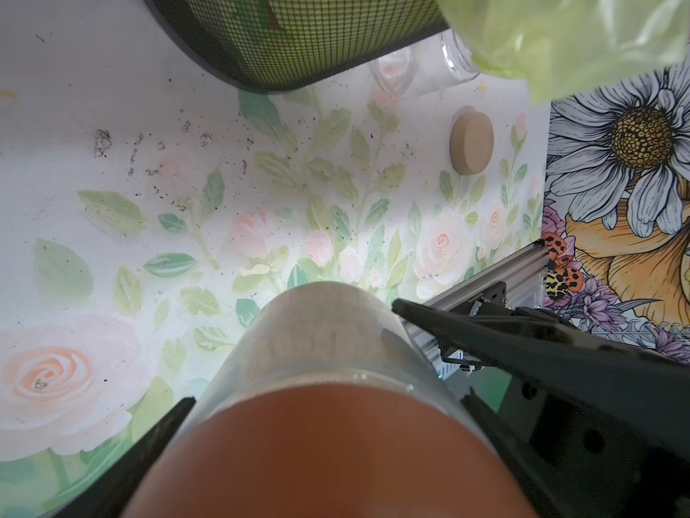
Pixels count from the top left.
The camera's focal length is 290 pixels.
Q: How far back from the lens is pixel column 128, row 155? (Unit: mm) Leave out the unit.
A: 205
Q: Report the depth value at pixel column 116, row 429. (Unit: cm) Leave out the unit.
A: 23.2
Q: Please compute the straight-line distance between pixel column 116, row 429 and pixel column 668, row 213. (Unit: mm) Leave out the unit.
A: 853
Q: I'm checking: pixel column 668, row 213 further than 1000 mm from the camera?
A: no
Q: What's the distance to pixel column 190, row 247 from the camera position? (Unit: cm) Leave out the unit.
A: 24.1
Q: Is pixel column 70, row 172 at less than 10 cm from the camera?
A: no
